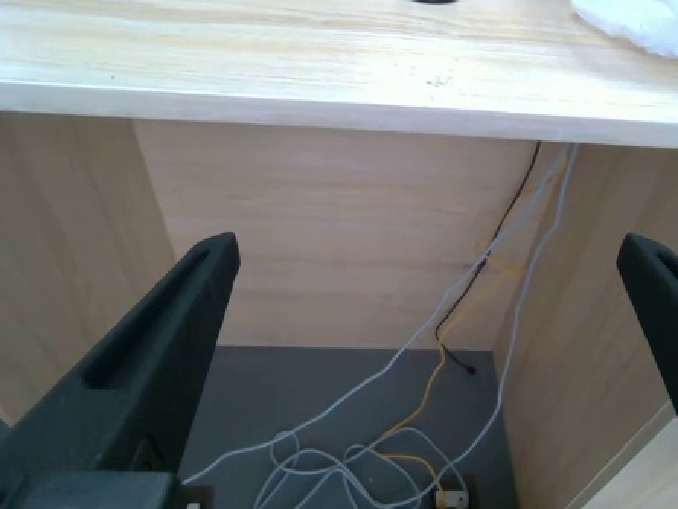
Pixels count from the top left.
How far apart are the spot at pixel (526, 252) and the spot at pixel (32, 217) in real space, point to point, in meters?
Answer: It's about 0.810 m.
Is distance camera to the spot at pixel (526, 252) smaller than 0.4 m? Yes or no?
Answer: no
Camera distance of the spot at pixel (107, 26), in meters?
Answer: Somewhere near 0.347 m.
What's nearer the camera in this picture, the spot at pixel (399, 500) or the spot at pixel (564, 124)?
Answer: The spot at pixel (564, 124) is closer to the camera.
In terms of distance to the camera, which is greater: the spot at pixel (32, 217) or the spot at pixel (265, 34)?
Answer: The farther one is the spot at pixel (32, 217).
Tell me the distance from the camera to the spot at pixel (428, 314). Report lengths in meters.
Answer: About 1.143 m from the camera.
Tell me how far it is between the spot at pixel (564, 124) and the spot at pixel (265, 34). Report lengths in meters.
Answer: About 0.200 m.
